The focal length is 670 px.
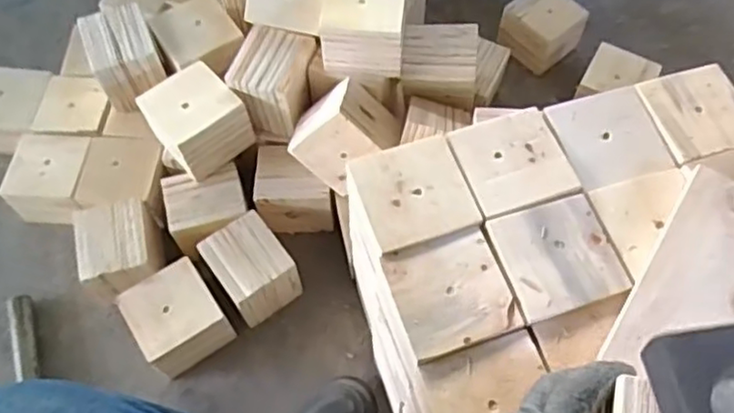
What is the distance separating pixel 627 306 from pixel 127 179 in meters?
0.61

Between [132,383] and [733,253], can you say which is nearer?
[733,253]

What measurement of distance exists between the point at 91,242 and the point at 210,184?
15.1 centimetres

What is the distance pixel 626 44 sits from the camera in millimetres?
1060

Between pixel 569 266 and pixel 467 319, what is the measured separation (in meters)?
0.10

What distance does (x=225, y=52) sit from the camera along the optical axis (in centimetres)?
83.9

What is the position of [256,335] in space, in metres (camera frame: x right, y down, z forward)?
(-0.134, 0.156, 0.826)

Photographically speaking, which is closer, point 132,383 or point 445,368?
point 445,368

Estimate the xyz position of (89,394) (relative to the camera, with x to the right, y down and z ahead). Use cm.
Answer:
(-13.6, 9.2, 34.1)

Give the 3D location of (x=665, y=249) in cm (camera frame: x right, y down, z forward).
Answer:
(23.8, 3.5, 52.6)

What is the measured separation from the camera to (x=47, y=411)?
0.31 m

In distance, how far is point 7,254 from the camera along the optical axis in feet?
2.98

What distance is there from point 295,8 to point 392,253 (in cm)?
39.7

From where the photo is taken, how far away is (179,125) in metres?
0.79

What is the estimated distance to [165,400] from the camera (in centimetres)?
78.4

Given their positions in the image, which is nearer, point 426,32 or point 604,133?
point 604,133

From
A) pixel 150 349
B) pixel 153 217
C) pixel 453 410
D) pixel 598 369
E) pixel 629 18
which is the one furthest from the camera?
pixel 629 18

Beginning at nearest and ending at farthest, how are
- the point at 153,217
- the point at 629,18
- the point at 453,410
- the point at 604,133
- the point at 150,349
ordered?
the point at 453,410, the point at 604,133, the point at 150,349, the point at 153,217, the point at 629,18

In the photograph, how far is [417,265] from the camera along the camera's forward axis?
538 millimetres

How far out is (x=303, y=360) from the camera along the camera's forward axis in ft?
2.69

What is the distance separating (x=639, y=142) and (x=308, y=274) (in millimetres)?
442

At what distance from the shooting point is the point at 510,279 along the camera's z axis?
0.53 m

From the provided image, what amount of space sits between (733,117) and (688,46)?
0.51m
